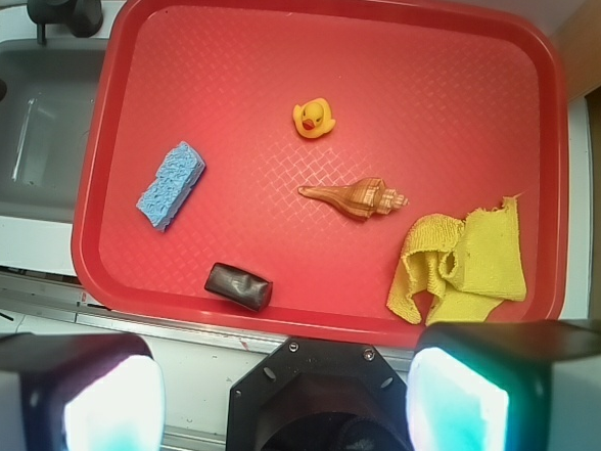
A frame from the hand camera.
Tell me how far into the scene the seashell near 357,197 sits, measured from the camera. 266 millimeters
Please determine whether the tray near 219,44 is closer to the camera than the crumpled yellow cloth near 463,264. Reply YES or NO. NO
Estimate depth: the box near 238,284. 234 millimeters
